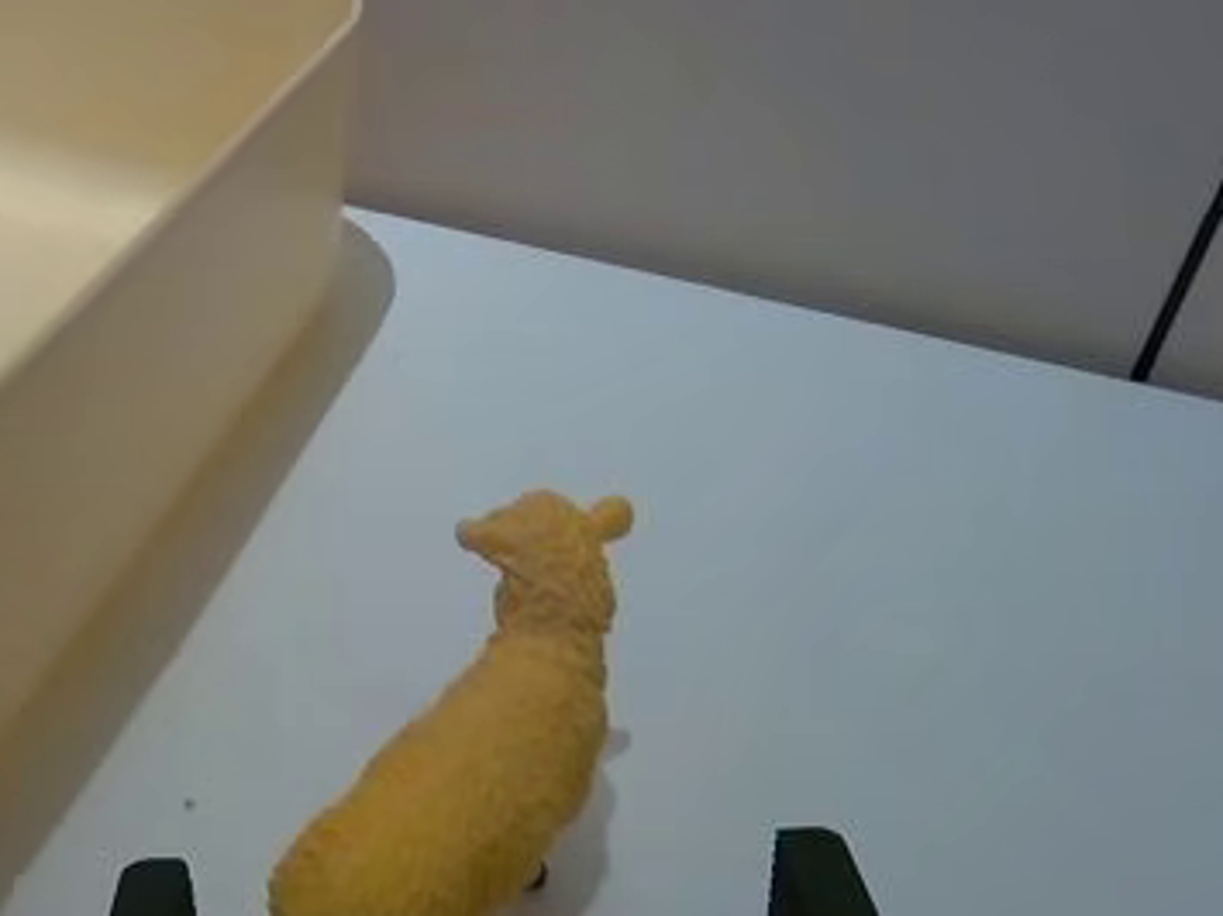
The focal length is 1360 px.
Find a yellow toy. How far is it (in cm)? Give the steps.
Pixel: (449, 786)
Edges: (371, 761), (546, 857)
Size in the image = sqrt((546 - 371)^2 + (857 - 761)^2) = 200 px
Actual size ≈ 2.8 cm
Distance from the camera = focal length * actual size / size in the image = 1360 * 2.8 / 200 = 19.0 cm
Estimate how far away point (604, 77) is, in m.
0.38
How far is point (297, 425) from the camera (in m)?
0.33
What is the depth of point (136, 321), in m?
0.23
